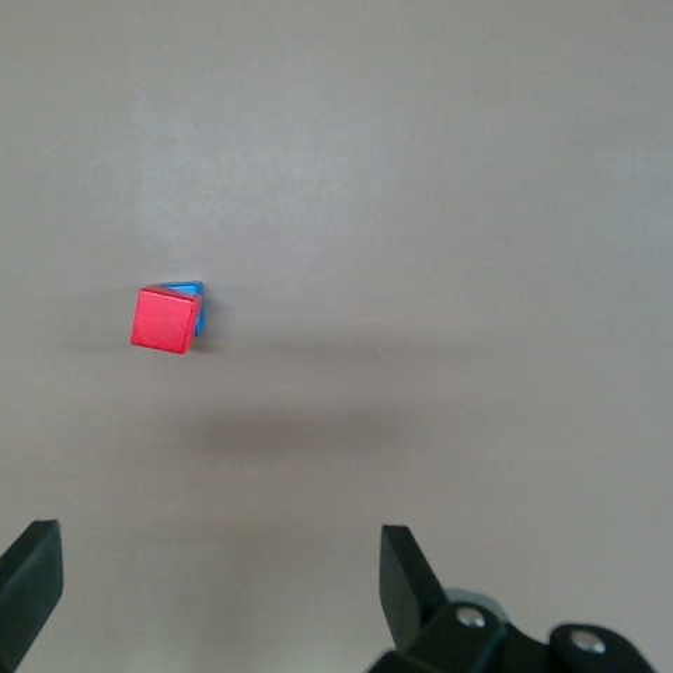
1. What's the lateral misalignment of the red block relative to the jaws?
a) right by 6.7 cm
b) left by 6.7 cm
b
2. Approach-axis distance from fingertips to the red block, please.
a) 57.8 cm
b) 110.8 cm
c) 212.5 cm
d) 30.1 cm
d
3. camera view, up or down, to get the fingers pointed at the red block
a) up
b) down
a
